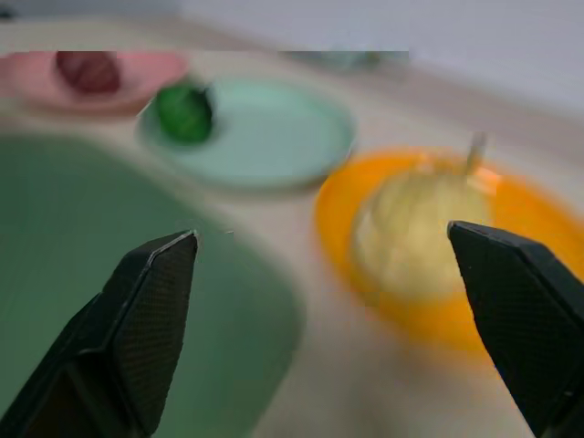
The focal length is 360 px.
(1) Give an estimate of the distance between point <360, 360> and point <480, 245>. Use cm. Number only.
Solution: 11.3
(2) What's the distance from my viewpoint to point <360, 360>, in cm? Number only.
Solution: 17.7
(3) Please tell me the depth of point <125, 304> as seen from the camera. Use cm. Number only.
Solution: 6.2
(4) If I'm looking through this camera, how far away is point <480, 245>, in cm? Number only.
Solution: 8.5
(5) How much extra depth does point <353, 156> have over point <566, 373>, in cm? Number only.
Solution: 26.5
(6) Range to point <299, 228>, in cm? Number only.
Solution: 24.7
